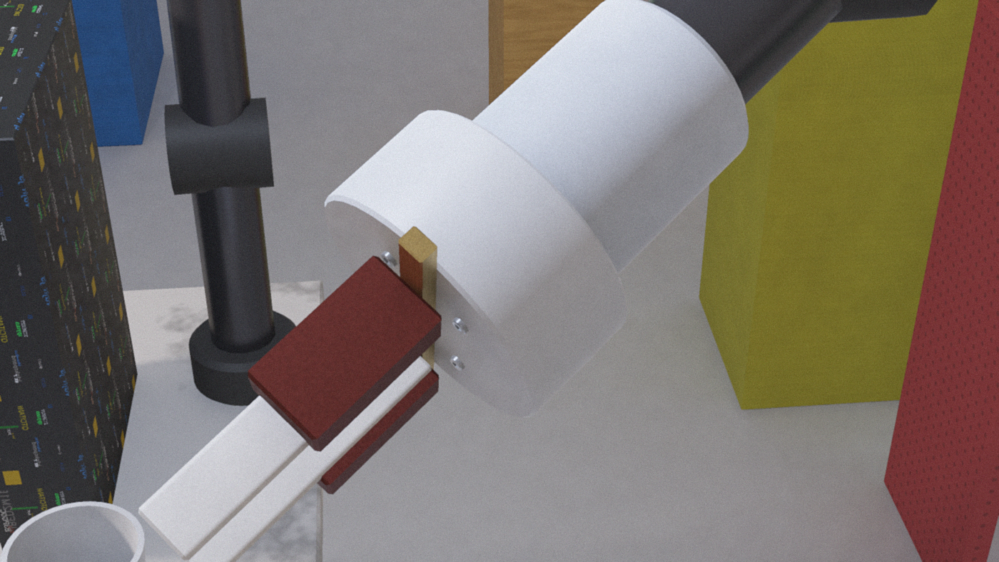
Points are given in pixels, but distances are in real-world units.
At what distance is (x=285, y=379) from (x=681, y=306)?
2155 millimetres

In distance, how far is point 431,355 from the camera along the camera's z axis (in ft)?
1.38

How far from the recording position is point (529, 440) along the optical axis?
85.60 inches

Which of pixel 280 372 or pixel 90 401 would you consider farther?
pixel 90 401

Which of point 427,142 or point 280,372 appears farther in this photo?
point 427,142

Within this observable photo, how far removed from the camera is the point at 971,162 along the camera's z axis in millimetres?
1721

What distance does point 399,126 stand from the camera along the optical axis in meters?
3.04

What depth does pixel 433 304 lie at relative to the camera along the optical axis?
37.7 centimetres

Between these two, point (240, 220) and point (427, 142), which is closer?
point (427, 142)

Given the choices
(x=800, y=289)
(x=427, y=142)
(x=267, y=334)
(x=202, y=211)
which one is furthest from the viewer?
(x=800, y=289)

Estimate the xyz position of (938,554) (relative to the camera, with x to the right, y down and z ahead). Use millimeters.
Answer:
(583, 363, 1893)

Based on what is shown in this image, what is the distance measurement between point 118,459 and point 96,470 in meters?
0.07

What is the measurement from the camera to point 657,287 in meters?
2.52

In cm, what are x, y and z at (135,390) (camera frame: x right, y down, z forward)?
(-24.5, 7.4, 96.0)

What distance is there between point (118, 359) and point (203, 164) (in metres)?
0.15

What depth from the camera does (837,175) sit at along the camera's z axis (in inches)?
79.08

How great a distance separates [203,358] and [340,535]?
1.11m

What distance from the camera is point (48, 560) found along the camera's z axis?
70.4 cm

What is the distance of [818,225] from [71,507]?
4.994 ft

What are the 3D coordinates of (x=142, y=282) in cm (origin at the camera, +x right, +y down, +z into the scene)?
(-63.5, 0.2, 253.7)

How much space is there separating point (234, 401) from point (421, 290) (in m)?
0.61

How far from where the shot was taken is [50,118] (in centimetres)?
75.5

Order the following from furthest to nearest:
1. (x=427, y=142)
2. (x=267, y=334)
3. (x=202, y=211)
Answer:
(x=267, y=334) > (x=202, y=211) > (x=427, y=142)
